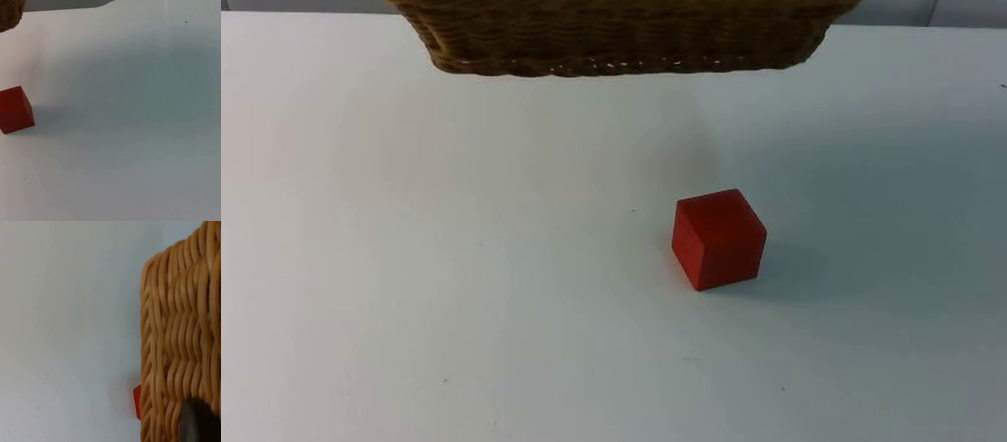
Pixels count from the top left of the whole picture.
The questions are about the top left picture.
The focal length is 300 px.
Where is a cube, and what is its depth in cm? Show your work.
Location: (12, 110)
Endpoints: (5, 90), (17, 130)
Apparent span = sqrt((17 - 5)^2 + (130 - 90)^2) = 42 px
Actual span: about 6.7 cm
Distance = focal length * actual span / apparent span = 300 * 6.7 / 42 = 47.9 cm
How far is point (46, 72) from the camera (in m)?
0.58
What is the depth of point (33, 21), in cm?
69.9
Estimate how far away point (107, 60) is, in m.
0.60
